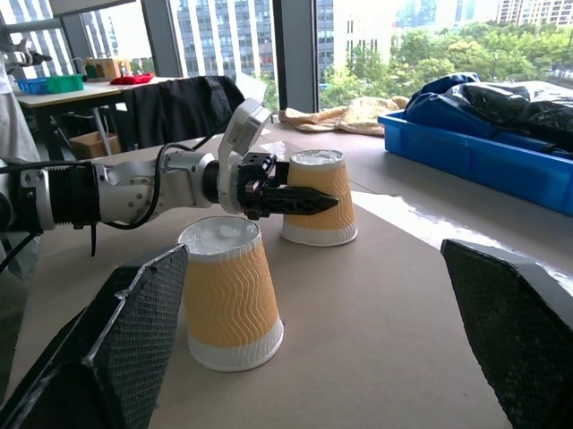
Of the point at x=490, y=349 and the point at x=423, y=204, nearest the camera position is the point at x=490, y=349.
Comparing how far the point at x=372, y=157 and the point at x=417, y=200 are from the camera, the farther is the point at x=372, y=157.
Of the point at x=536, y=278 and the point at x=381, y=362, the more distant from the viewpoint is the point at x=381, y=362.
